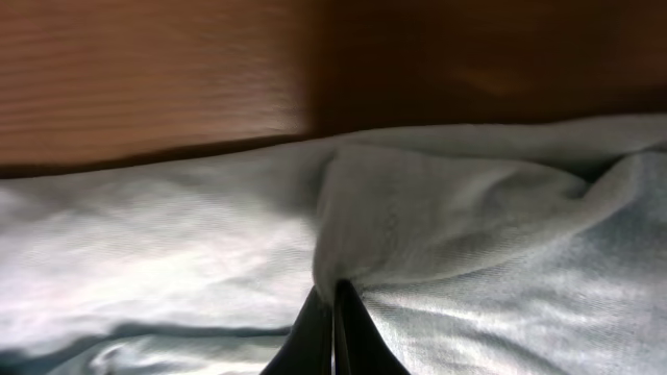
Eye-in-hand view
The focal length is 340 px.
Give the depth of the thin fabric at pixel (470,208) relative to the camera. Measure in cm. It's 10.3 cm away.
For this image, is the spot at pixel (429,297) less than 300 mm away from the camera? yes
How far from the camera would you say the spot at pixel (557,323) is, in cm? I'd estimate 11.6 cm.
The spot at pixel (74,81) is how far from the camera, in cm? 10.3 cm.
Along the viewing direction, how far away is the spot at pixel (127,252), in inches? About 4.8 in.
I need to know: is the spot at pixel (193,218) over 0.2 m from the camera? no
